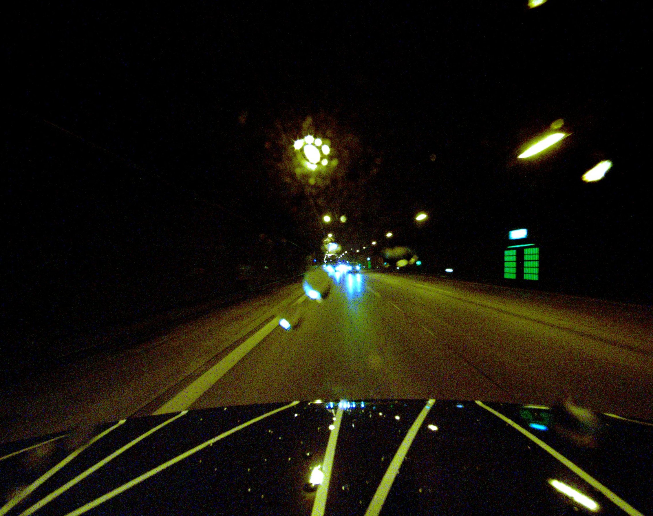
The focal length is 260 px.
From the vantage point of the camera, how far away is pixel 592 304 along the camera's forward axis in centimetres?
814

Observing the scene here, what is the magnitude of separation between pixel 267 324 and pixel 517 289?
12.6m

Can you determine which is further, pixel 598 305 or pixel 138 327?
pixel 598 305

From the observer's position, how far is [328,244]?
46448 mm

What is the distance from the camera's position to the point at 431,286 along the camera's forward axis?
16.6 metres

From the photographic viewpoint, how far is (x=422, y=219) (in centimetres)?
1988

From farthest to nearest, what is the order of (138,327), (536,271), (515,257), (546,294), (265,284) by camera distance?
(265,284), (515,257), (536,271), (546,294), (138,327)

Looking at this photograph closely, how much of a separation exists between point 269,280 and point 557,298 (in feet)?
57.3

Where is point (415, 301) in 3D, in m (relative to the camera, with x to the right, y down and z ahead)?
(3.76, 1.80, 10.83)

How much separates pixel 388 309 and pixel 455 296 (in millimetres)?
4394

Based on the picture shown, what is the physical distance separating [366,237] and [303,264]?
1412 cm

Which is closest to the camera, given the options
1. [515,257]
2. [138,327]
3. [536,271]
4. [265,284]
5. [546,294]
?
[138,327]

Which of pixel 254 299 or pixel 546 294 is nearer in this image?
pixel 546 294

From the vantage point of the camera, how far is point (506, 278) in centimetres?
1599

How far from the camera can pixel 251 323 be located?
805 cm

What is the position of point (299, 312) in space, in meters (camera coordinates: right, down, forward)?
(-0.97, 1.96, 9.62)

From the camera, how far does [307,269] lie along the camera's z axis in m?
49.7

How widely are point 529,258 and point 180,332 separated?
16.8 metres

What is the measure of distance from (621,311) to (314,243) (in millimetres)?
40690

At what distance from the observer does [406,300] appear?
11162mm

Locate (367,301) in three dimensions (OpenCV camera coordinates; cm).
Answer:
(178, 189, 1139)

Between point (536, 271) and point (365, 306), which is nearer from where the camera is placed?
point (365, 306)

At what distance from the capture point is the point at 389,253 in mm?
52567
